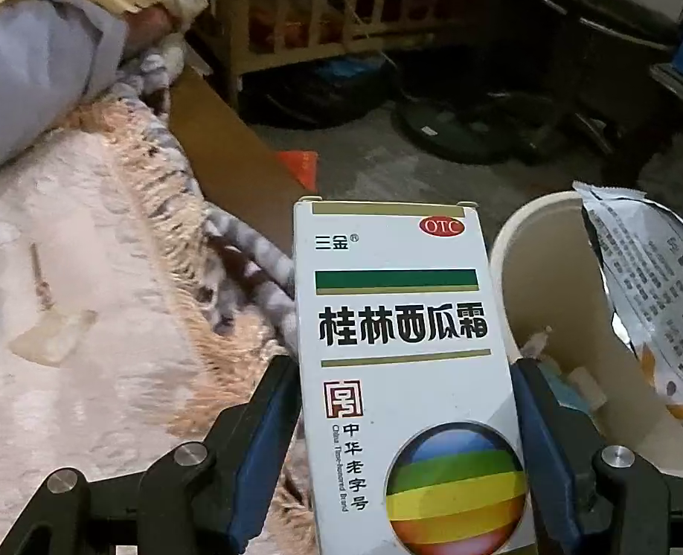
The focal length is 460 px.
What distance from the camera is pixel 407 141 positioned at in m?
1.174

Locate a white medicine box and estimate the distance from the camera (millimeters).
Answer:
(411, 368), 101 millimeters

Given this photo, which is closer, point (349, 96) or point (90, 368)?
point (90, 368)

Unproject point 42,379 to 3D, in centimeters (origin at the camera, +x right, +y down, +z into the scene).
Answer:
(-18.1, 6.1, 22.8)

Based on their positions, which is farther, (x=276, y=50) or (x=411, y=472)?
(x=276, y=50)

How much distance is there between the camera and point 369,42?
106.7 cm

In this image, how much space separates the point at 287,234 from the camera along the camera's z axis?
30.8 cm

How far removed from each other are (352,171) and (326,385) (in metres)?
1.017

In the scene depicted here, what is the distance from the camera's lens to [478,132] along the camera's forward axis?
1166 mm

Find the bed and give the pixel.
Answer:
(1, 443)

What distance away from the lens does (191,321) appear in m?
0.248

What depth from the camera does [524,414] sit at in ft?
0.317

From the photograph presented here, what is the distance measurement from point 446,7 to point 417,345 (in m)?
1.284

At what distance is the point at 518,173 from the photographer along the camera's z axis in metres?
1.129

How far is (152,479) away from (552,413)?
0.082 meters

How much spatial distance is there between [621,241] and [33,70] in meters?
0.421

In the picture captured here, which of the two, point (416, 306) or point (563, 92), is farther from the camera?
point (563, 92)

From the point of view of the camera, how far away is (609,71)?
3.554 feet

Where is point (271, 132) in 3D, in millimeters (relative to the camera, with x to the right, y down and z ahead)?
(-187, -374, 1143)
